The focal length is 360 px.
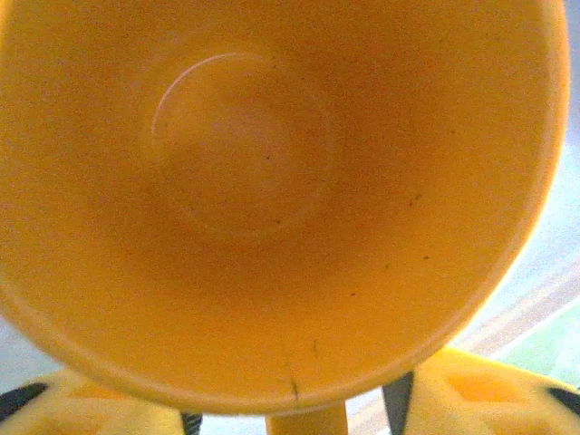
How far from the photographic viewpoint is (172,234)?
0.343 ft

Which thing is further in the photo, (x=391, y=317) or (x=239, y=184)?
(x=239, y=184)

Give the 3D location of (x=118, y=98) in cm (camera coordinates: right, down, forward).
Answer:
(-4.4, -3.1, 9.1)

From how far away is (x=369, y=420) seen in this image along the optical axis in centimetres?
15.8

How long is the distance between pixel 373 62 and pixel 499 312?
0.442 feet

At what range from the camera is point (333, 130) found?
13.1 cm

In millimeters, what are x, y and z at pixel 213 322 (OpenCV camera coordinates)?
(-14, 20, 66)

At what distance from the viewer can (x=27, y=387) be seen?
0.207 feet

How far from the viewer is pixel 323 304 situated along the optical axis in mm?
74

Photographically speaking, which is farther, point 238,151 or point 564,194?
point 564,194

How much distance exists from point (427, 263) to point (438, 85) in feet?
0.119

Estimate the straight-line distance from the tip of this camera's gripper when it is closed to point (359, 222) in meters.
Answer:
0.034

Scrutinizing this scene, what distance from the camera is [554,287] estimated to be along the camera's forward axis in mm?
164

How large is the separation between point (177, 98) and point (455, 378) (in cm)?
11.4

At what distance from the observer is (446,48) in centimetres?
6.7

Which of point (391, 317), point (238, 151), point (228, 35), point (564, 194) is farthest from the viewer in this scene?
point (564, 194)

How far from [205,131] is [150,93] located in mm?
24

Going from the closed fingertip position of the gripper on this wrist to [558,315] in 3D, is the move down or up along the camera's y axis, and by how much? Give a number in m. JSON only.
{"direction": "down", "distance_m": 0.019}

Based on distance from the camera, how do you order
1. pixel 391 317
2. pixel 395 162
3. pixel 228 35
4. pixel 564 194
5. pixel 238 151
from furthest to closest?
pixel 564 194, pixel 238 151, pixel 228 35, pixel 395 162, pixel 391 317

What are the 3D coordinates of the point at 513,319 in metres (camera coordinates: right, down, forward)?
(0.103, 0.047, 0.163)

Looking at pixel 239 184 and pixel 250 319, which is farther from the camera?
pixel 239 184

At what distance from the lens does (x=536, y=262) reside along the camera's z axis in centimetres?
16.4

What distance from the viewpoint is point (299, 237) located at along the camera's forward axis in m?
0.124

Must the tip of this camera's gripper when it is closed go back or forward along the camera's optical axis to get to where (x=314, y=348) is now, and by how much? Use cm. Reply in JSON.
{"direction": "back", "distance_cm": 3.5}

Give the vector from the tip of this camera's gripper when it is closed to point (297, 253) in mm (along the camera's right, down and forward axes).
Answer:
(1, -19, 15)

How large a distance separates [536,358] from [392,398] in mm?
135
